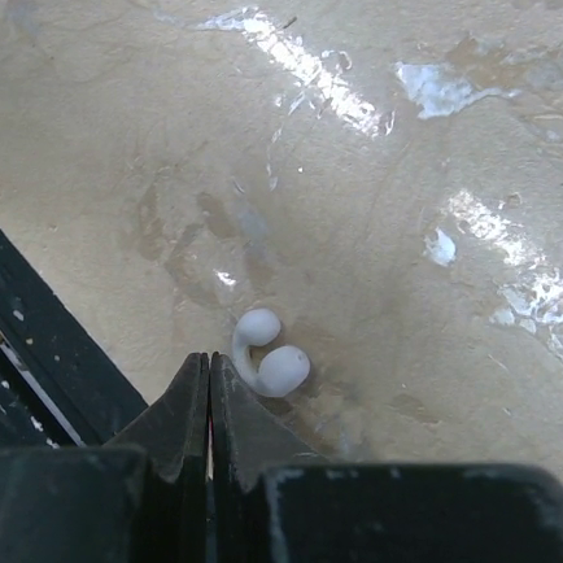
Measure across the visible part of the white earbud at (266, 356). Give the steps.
Actual span ≈ 2.7 cm
Edge pixels: (240, 321), (291, 389)
Apparent span = √((291 − 240)² + (389 − 321)²) = 85 px
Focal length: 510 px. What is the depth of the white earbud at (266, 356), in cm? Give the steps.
Depth = focal length × actual span ÷ apparent span = 510 × 2.7 ÷ 85 = 16.2 cm
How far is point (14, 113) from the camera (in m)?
0.205
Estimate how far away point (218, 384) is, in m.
0.114
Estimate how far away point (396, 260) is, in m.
0.155
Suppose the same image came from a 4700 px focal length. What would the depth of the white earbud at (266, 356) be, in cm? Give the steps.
Depth = focal length × actual span ÷ apparent span = 4700 × 2.7 ÷ 85 = 149.3 cm
